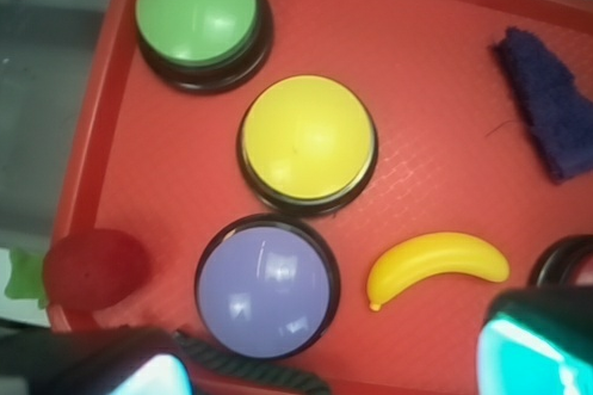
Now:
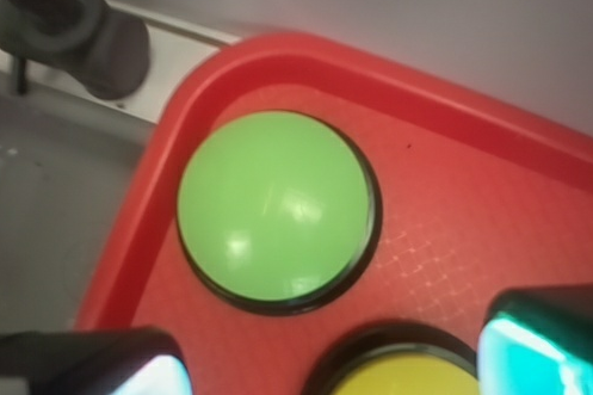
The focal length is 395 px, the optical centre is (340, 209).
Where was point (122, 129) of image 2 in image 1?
[90, 4]
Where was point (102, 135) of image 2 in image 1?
[77, 12]
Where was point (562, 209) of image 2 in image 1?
[395, 4]
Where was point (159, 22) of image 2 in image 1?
out of view
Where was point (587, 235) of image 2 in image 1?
[415, 18]
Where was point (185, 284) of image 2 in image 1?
[150, 87]
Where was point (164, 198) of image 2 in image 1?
[127, 30]
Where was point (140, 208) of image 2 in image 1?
[112, 34]
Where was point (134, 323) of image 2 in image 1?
[119, 118]
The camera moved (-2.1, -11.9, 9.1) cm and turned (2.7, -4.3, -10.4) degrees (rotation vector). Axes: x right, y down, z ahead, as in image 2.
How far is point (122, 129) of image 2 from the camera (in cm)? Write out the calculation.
Match in image 1: (90, 4)
Lens distortion: too large to triangulate
Depth ≈ 18.6 cm
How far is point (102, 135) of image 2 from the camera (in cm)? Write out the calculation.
Match in image 1: (77, 12)
Lens distortion: too large to triangulate
Depth ≈ 18.8 cm
